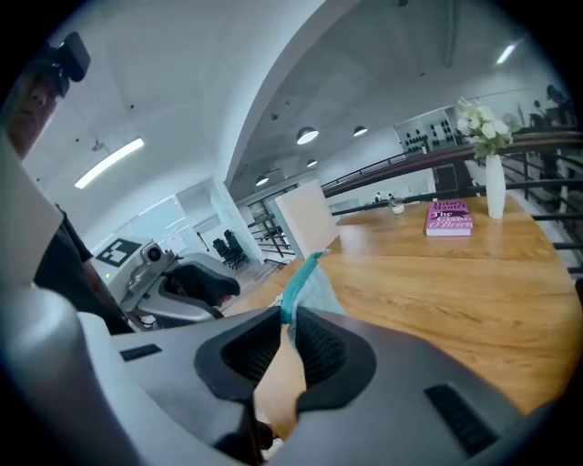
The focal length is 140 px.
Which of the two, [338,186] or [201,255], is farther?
[338,186]

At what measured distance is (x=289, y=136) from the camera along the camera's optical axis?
3.837 metres

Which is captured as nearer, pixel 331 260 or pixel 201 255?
pixel 201 255

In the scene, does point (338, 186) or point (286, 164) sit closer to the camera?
point (338, 186)

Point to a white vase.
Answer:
(495, 195)

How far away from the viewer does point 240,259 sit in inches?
157.63

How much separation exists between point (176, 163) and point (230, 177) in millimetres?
1172

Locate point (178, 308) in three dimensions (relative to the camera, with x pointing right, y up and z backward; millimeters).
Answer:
(-99, -62, -93)

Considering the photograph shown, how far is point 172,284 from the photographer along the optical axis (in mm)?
136

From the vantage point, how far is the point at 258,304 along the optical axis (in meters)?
0.500

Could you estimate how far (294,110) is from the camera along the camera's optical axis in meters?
2.737

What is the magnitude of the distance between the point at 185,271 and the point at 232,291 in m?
0.072

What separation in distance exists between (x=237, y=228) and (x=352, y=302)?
3.187m

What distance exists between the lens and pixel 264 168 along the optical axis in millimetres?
4923

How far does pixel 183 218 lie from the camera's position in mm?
2444

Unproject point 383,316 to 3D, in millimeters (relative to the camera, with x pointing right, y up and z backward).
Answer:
(197, -168, -241)

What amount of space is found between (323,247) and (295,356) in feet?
1.575

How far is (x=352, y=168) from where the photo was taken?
5334 millimetres
